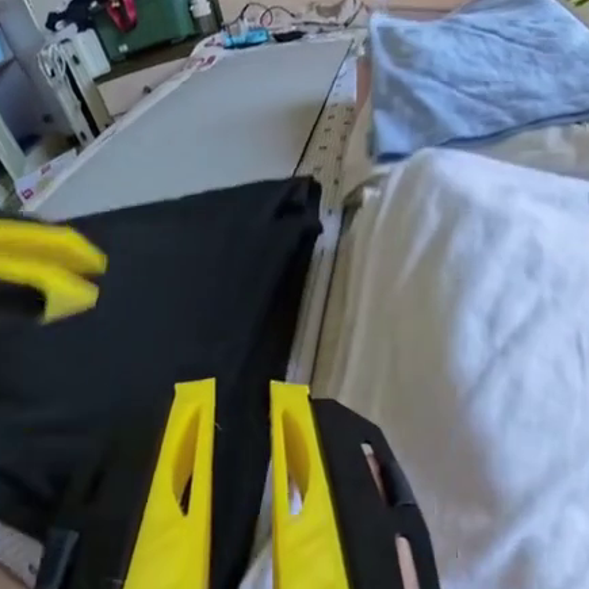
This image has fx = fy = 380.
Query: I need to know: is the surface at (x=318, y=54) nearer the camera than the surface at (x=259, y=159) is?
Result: Nope
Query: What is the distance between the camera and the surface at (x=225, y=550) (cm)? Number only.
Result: 28.9
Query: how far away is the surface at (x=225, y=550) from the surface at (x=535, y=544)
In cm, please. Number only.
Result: 26.1
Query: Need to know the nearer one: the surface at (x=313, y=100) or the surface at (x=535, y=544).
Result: surface at (x=535, y=544)
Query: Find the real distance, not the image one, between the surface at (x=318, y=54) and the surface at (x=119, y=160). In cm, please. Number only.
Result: 121.6
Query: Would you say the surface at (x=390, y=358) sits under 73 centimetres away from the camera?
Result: Yep
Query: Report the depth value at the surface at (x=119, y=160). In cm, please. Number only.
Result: 111.1
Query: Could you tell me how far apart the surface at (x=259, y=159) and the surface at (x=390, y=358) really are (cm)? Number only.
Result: 67.7
